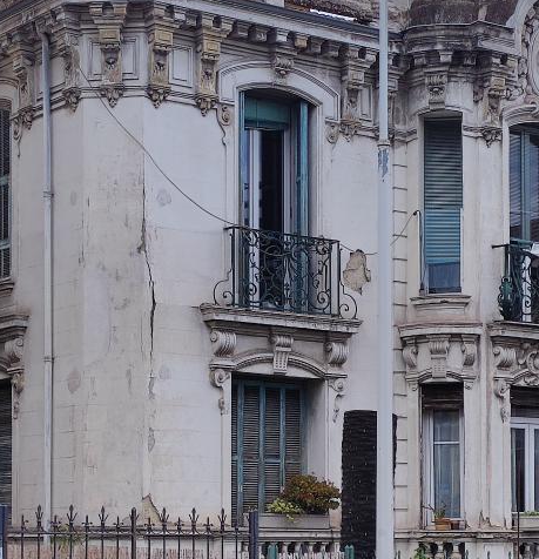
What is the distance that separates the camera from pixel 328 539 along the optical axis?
22559 mm

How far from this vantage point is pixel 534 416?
81.4 ft

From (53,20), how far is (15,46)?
1.07m

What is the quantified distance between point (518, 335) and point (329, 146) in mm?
3613

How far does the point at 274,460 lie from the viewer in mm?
22942

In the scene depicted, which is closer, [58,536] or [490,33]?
[58,536]

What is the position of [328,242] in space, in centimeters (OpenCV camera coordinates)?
(77, -49, 2313)

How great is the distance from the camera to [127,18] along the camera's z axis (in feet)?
71.3

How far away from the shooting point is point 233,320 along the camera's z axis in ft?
71.8

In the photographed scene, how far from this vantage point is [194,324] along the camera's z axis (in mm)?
21853

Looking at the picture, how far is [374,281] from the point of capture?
77.7 feet

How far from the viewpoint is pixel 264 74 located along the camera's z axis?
22.9 meters

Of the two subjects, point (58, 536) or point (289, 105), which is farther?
point (289, 105)

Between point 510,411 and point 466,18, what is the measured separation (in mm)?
5408

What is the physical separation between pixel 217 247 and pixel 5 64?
3.90 metres

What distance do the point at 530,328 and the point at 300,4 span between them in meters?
5.35

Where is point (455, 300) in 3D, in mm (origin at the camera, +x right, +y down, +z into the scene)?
(2488, 275, 23679)

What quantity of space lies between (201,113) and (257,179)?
139 cm

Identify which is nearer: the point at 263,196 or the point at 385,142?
the point at 385,142

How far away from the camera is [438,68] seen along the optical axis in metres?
23.9

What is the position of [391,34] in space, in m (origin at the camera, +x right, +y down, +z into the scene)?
(1.66, -3.33, 24.00)
